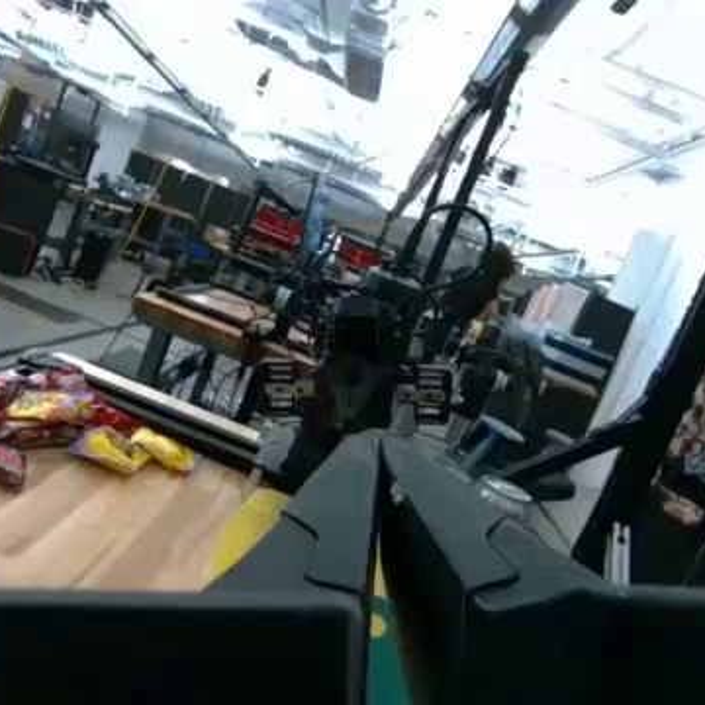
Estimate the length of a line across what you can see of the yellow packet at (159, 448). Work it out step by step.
Actual size ≈ 7.3 cm
Opposite edges: (133, 435), (192, 465)
Apparent size = √((192 - 133)² + (465 - 435)²) = 66 px
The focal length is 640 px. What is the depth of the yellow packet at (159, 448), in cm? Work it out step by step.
Depth = focal length · actual size / apparent size = 640 · 7.3 / 66 = 70.8 cm
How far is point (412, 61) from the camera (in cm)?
483.8
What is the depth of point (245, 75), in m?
5.35
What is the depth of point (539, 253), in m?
5.18
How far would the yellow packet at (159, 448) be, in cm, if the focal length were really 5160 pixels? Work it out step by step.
Depth = focal length · actual size / apparent size = 5160 · 7.3 / 66 = 570.7 cm
